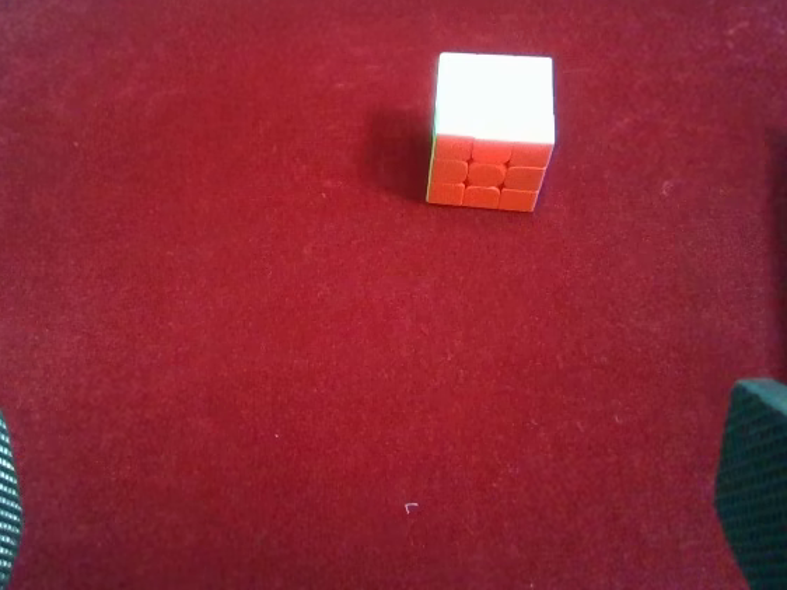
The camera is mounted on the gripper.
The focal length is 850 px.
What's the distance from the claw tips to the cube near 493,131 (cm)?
The straight-line distance between the gripper tips and the cube near 493,131 is 29.9 cm.
